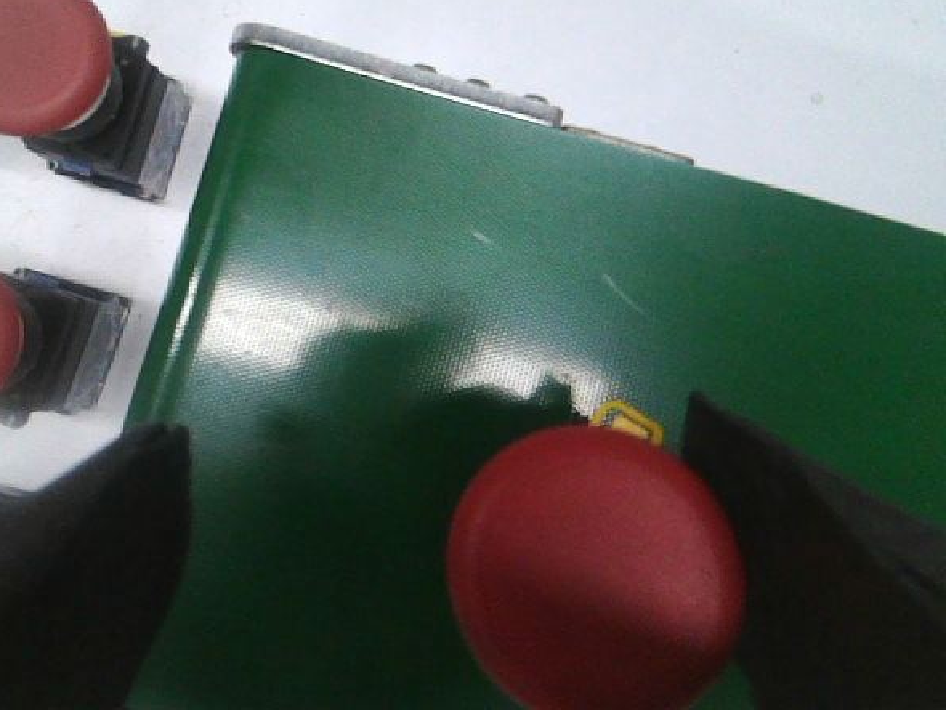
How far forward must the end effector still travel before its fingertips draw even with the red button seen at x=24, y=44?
9.2 cm
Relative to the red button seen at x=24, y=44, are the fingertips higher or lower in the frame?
lower
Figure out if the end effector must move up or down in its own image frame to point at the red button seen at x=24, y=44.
up
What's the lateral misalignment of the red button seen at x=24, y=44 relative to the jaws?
left: 9.0 cm
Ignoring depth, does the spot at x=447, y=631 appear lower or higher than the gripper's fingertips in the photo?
lower
